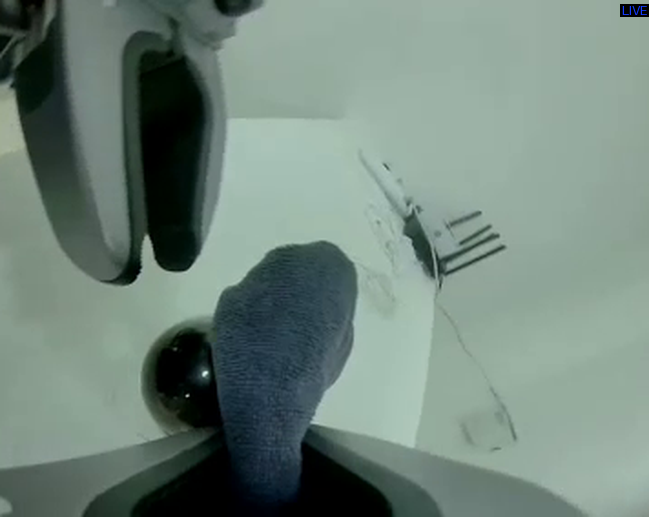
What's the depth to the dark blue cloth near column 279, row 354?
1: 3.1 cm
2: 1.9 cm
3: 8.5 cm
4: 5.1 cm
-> 3
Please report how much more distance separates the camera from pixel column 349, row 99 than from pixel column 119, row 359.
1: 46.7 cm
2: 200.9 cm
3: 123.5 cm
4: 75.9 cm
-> 4
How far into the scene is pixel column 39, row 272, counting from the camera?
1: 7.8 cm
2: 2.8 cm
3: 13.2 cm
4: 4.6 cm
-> 3
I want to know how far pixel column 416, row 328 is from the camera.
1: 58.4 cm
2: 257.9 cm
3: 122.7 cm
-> 1
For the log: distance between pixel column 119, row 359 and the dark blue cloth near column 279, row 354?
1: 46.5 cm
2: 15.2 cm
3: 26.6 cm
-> 2
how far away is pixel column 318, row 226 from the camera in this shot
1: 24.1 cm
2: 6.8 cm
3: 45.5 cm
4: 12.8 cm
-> 3
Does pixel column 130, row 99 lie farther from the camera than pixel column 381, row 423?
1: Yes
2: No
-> 2
